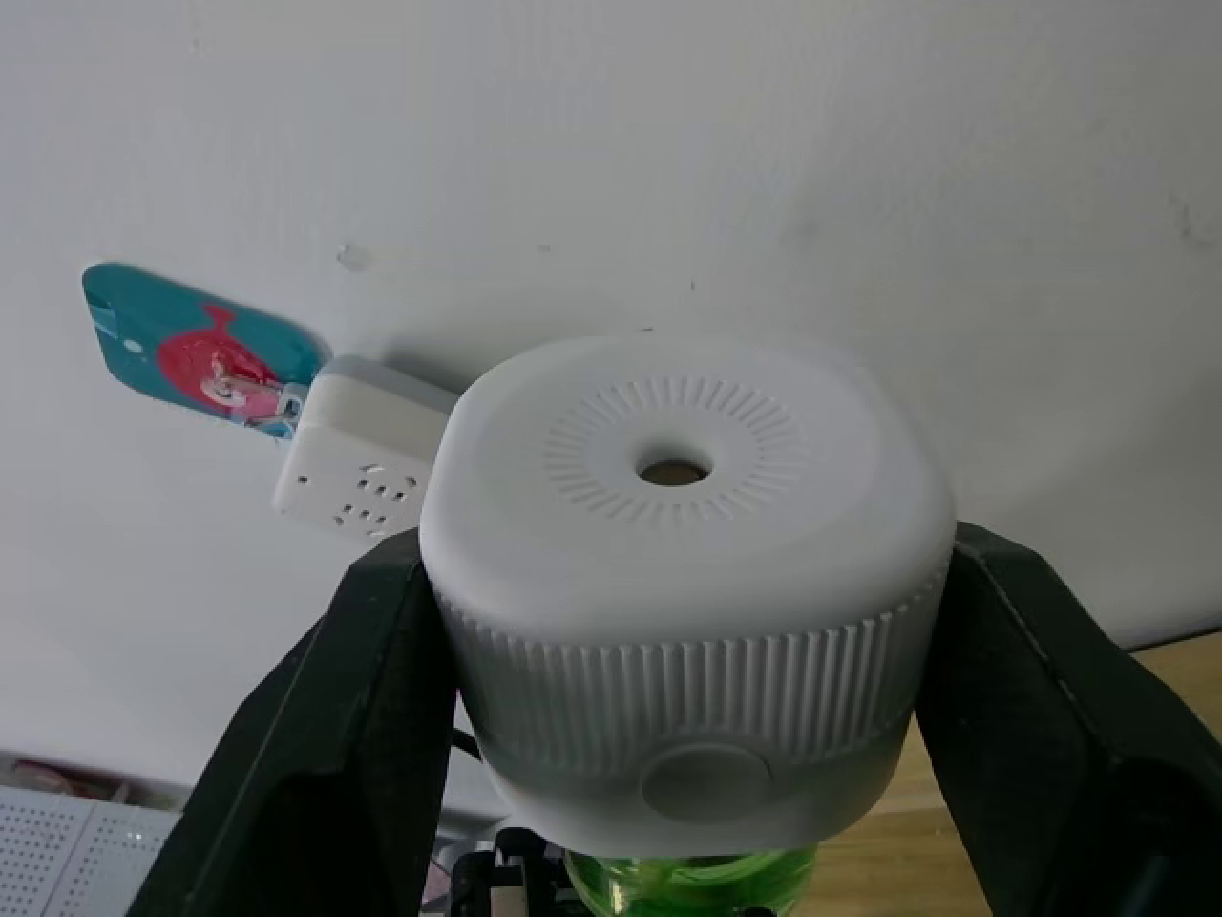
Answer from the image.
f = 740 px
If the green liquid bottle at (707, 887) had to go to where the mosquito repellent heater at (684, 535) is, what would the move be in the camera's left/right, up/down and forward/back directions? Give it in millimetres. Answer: left by 5, up by 49, back by 25
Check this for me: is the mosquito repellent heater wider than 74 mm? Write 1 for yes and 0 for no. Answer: 0
